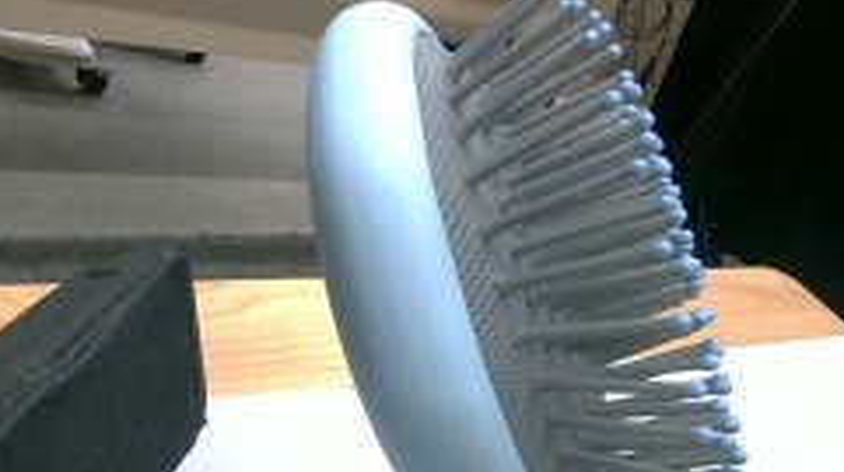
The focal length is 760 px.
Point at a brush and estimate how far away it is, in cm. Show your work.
Location: (513, 267)
Endpoints: (356, 371), (701, 281)
Apparent size = √((701 − 356)² + (371 − 281)²) = 357 px
Physical size ≈ 3.5 cm
Distance = focal length × physical size / apparent size = 760 × 3.5 / 357 = 7.5 cm
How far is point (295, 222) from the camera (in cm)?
151.0
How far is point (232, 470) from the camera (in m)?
0.265
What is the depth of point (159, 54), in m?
1.931
